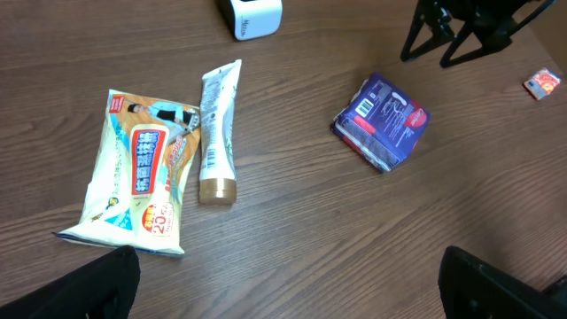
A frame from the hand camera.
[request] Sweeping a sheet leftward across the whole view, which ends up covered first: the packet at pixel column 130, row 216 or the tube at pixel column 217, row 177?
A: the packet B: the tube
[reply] B: the tube
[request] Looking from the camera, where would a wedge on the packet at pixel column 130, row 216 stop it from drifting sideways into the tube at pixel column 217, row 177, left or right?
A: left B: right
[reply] B: right
